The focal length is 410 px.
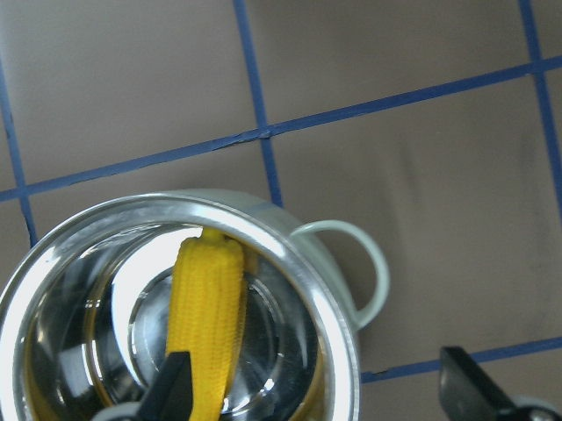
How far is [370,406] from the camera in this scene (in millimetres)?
371

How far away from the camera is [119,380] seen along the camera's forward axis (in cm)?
33.9

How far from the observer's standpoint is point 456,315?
36.1cm

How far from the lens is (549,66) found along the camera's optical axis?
346 millimetres

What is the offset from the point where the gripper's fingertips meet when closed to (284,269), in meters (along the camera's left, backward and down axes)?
(0.011, -0.082, -0.023)

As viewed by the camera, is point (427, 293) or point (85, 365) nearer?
point (85, 365)

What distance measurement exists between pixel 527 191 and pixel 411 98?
0.421ft

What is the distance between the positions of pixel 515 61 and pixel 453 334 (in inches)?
9.60

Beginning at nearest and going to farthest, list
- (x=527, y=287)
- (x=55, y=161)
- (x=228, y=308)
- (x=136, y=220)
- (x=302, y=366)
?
(x=136, y=220) → (x=228, y=308) → (x=302, y=366) → (x=527, y=287) → (x=55, y=161)

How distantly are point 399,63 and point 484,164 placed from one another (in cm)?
11.5

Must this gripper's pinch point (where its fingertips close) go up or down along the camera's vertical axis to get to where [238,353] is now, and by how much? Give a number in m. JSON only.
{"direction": "down", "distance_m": 0.057}

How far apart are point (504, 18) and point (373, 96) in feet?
0.419

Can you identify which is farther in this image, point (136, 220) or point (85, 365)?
point (85, 365)

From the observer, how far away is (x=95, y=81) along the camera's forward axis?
0.384m

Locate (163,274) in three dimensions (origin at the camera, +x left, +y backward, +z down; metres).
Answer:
(0.098, -0.339, 0.052)

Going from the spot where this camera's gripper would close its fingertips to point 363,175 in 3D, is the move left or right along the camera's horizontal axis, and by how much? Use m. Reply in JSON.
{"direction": "right", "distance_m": 0.060}

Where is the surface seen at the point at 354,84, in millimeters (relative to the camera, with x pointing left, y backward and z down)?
(-64, -363, -114)

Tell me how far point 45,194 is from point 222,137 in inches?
7.19

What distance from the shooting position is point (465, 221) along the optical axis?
1.173 feet

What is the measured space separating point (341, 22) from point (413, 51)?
68 mm

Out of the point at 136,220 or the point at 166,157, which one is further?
the point at 166,157

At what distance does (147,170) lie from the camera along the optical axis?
383 mm

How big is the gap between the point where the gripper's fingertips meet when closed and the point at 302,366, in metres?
0.168

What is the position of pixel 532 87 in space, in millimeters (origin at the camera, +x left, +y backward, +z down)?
(-215, -348, -107)

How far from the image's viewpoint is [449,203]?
14.10 inches

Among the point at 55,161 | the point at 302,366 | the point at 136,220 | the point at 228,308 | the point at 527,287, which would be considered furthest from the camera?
the point at 55,161

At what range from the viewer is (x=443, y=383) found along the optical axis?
0.143 metres
